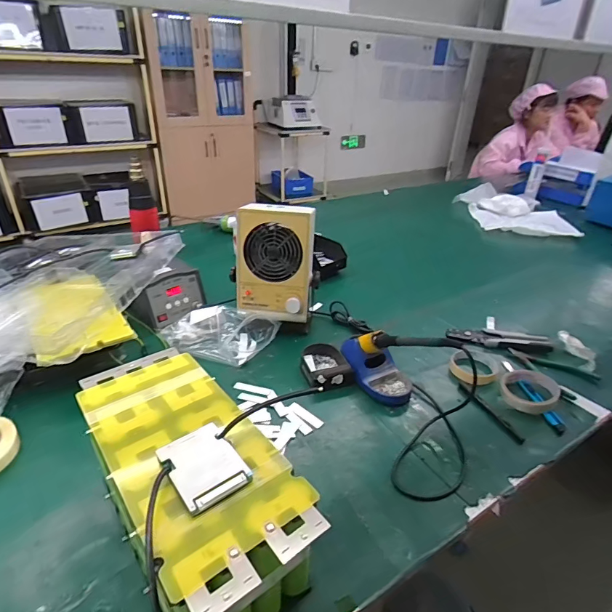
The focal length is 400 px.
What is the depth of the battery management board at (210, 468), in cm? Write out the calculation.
Edge pixels: (187, 434), (224, 498)
Physical size ~ 7.0 cm
Size in the image = sqrt((224 - 187)**2 + (498 - 434)**2) = 74 px
Distance = focal length * physical size / size in the image = 400 * 7.0 / 74 = 37.8 cm
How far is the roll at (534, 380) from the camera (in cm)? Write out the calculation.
Edge pixels: (500, 391), (560, 391)
Physical size ~ 10.5 cm
Size in the image = 560 - 500 = 60 px
Distance = focal length * physical size / size in the image = 400 * 10.5 / 60 = 70.0 cm
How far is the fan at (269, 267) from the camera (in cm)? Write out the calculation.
Edge pixels: (275, 204), (270, 319)
Physical size ~ 23.1 cm
Size in the image = sqrt((275 - 270)**2 + (319 - 204)**2) = 115 px
Distance = focal length * physical size / size in the image = 400 * 23.1 / 115 = 80.3 cm
